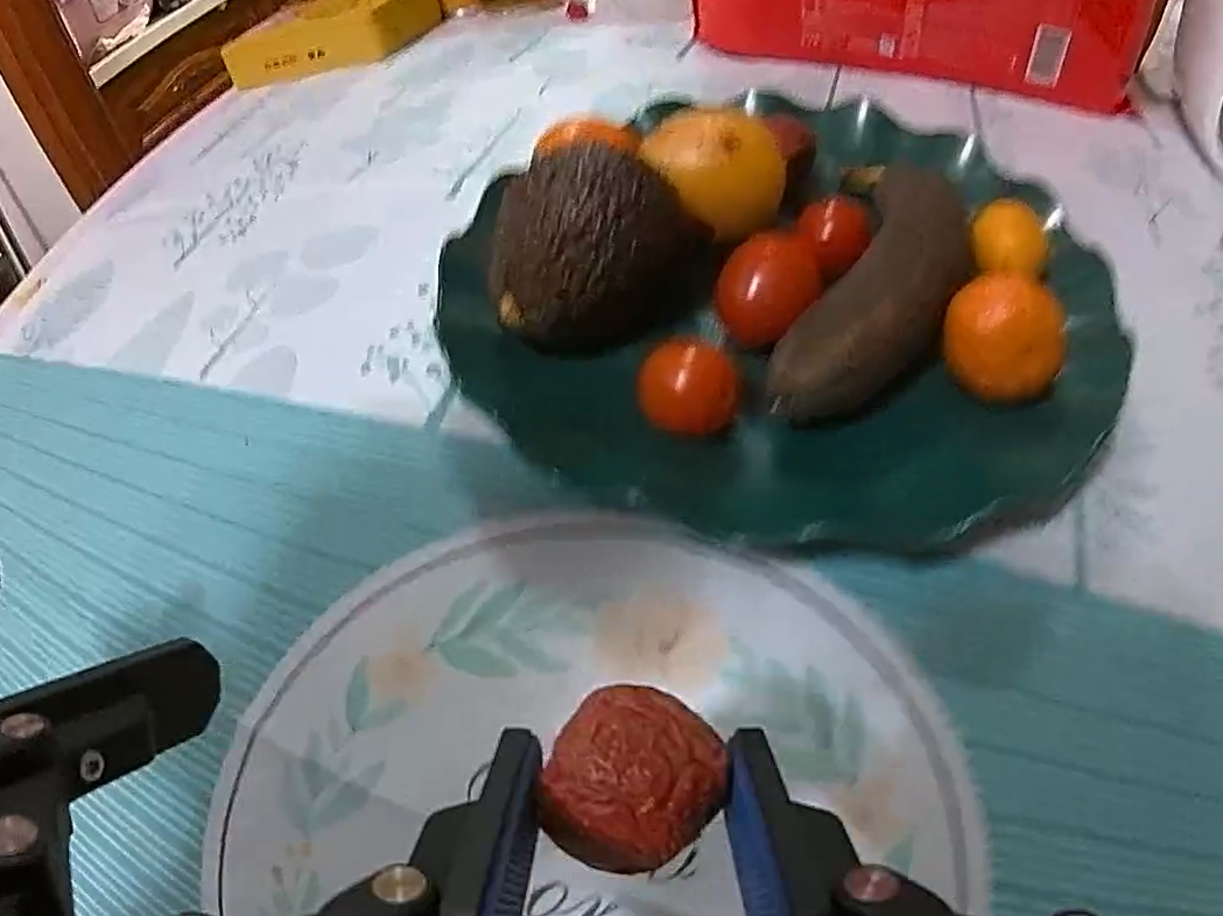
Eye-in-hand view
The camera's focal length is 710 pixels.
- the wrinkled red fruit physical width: 1 inch
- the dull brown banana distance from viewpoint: 7 inches
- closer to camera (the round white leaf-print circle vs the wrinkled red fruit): The wrinkled red fruit
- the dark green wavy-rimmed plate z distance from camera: 7 inches
